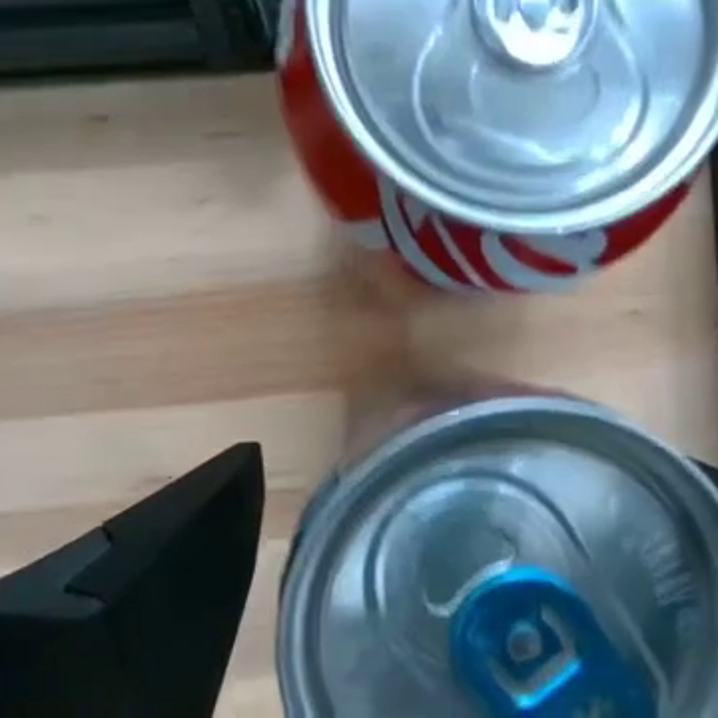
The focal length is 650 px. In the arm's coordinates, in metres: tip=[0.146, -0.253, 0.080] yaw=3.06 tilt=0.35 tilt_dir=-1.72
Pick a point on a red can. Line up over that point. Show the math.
Red can: at (525, 120)
Spot straight below the gripper: (470, 470)
Gap right in the image ~ 0.002 m
Gap up in the image ~ 0.046 m
Image right, in the arm's axes = (cos(yaw), sin(yaw)) = (cos(3.06), sin(3.06)) = (-0.997, 0.082)
Image up, in the arm's axes = (-sin(yaw), cos(yaw)) = (-0.082, -0.997)
Move = gap right * image right + gap up * image up = 0.002 * (-0.997, 0.082) + 0.046 * (-0.082, -0.997) = (-0.006, -0.046) m
New position = tip + move = (0.146, -0.253) + (-0.006, -0.046) = (0.140, -0.299) m
Length of the move = sqrt((-0.006)**2 + (-0.046)**2) = 0.046 m
Lined up before moving (within 0.02 m)? 0.046 >= 0.02, so no
